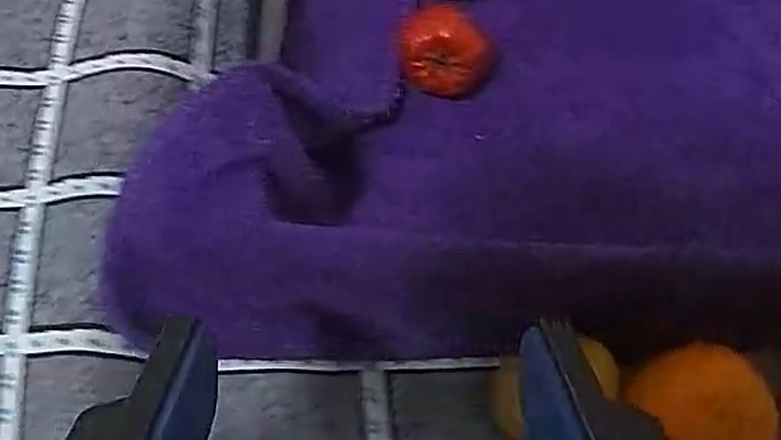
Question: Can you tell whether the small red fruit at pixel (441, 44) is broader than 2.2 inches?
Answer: no

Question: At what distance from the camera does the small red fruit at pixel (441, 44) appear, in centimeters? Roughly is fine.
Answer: approx. 20 centimeters

